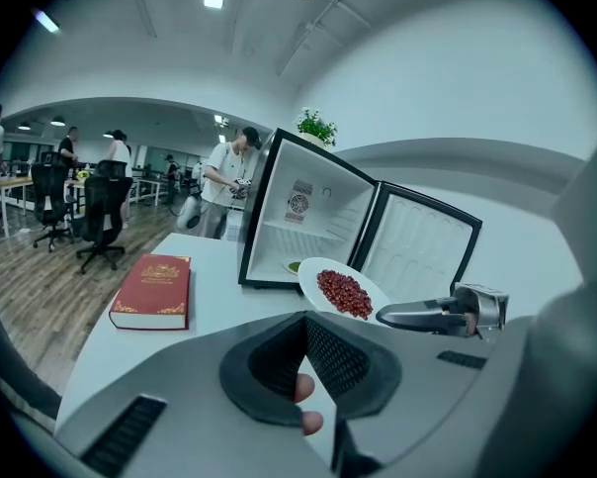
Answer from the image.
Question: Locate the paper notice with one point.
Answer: not in the image

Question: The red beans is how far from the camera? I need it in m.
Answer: 0.19

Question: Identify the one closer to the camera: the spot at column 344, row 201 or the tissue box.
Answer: tissue box not visible

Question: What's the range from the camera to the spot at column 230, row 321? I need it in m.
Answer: 0.34

